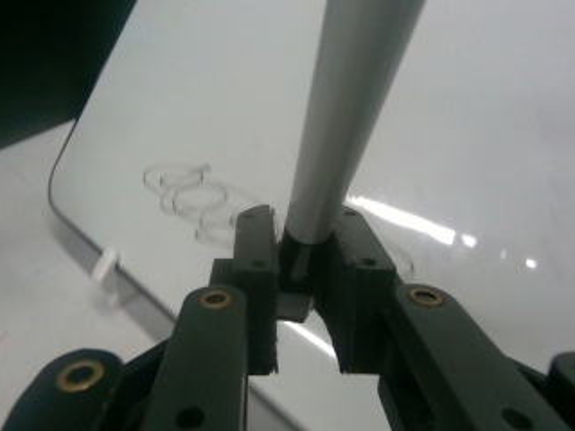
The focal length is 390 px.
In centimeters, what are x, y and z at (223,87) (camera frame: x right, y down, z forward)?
(-3.7, -7.3, 22.0)

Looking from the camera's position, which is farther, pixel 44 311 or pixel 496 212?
pixel 44 311

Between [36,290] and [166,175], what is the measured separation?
0.130 metres

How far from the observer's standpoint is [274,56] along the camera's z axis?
0.677 ft

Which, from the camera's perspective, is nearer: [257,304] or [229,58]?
[257,304]

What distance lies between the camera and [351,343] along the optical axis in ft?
0.253

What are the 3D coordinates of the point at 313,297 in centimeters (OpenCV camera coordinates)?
(0.6, 2.0, 9.8)

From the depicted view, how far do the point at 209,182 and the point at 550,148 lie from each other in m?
0.148

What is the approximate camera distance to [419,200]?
0.150 m

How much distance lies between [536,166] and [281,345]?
0.372 feet

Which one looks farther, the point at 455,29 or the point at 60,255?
the point at 60,255

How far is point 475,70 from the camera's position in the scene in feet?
0.501

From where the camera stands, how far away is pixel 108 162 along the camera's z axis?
0.258 metres

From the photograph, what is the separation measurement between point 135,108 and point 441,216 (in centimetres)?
20.9

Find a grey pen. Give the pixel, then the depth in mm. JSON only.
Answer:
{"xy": [349, 108], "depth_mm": 61}

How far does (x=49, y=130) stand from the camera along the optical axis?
0.469 metres

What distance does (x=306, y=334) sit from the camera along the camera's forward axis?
0.157 m

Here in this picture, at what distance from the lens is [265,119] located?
198mm
